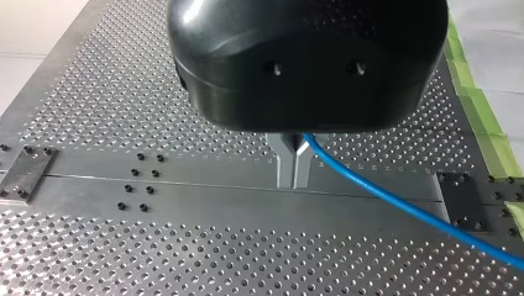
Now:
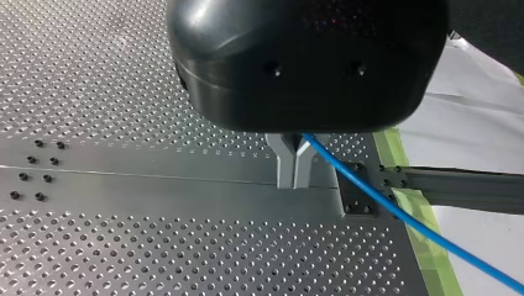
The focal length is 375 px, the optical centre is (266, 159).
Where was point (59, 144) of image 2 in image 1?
[159, 157]
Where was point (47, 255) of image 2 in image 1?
[152, 265]
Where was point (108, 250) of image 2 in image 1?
[208, 262]
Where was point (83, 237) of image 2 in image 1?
[184, 248]
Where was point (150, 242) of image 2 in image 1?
[247, 254]
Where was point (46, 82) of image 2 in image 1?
[144, 98]
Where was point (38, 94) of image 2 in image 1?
[138, 110]
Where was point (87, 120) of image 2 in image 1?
[183, 133]
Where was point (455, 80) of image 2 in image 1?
out of view
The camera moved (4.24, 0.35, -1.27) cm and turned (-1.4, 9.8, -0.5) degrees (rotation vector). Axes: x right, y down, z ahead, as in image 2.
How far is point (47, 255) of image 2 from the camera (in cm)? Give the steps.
In image 1: (152, 265)
Lens distortion: small
With the camera's turn undone = (152, 265) rotated by (1.4, -9.8, 0.5) degrees = (77, 261)
Shift in x = 77 - 47 = 30 px
Pixels from centre = 77 - 266 = -189 px
Depth = (focal length * move right - pixels from centre * move ahead) / shift = (375 * 4.24 - (-189) * (-1.27)) / 30 = (1590 - 240.03) / 30 = 1349.97 / 30 = 45.0 cm
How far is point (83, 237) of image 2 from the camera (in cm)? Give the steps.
In image 1: (184, 248)
Lens distortion: small
With the camera's turn undone = (184, 248) rotated by (1.4, -9.8, 0.5) degrees = (113, 242)
Shift in x = 113 - 83 = 30 px
Pixels from centre = 113 - 266 = -153 px
Depth = (focal length * move right - pixels from centre * move ahead) / shift = (375 * 4.24 - (-153) * (-1.27)) / 30 = (1590 - 194.31) / 30 = 1395.69 / 30 = 46.5 cm
